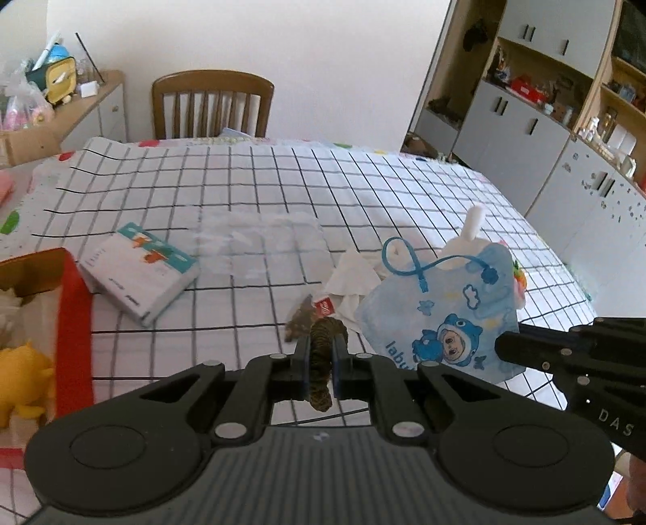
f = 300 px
Pixel (353, 74) and pixel (468, 218): which of them is farther from the lens? Pixel (353, 74) is more distant.
Pixel (224, 246) and pixel (292, 391): which of them is farther from the lens? Pixel (224, 246) is more distant.
Pixel (311, 118) and pixel (248, 288): which of them is farther from the lens? Pixel (311, 118) is more distant.
What distance is pixel (255, 129) from the camera at? About 39.0 in from the camera.
